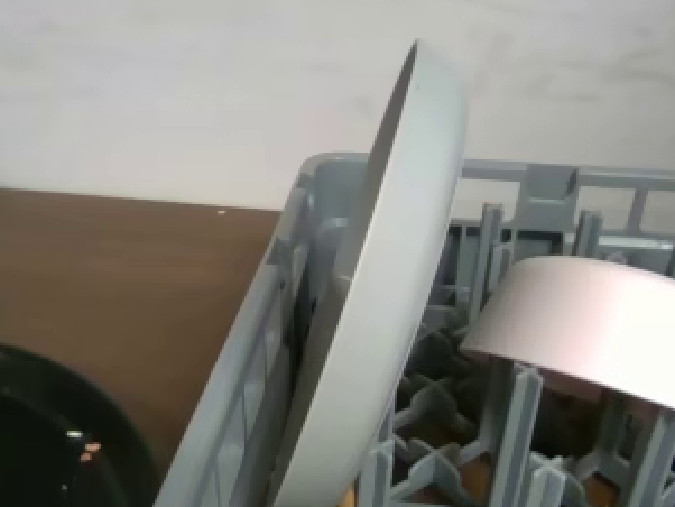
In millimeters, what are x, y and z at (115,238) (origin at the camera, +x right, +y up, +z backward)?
(-180, 12, -580)

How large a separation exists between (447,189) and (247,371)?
0.104 meters

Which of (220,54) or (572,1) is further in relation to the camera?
(220,54)

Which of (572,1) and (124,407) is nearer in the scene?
(124,407)

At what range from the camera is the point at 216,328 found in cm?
46.8

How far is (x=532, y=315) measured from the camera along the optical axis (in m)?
0.292

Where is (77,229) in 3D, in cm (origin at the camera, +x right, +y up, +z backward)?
(-21.7, 1.9, -59.5)

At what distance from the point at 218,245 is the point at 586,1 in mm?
328

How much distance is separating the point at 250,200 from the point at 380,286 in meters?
0.458

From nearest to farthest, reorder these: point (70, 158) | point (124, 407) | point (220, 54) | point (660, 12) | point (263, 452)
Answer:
point (263, 452) < point (124, 407) < point (660, 12) < point (220, 54) < point (70, 158)

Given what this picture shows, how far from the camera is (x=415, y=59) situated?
0.241 m

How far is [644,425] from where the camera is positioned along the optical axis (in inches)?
10.90

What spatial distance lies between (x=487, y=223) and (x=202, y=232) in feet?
0.810

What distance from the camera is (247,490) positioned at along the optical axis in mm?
265

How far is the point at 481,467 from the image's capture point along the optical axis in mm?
337

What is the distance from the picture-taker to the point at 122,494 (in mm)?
322

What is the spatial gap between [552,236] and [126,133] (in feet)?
1.221

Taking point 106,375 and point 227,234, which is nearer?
point 106,375

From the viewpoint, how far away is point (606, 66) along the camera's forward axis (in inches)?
22.22

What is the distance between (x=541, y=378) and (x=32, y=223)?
470 millimetres

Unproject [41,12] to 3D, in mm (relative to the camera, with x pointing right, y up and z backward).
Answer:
(-247, 200, -601)

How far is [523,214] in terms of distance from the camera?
46.7 centimetres

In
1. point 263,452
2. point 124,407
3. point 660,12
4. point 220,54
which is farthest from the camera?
point 220,54
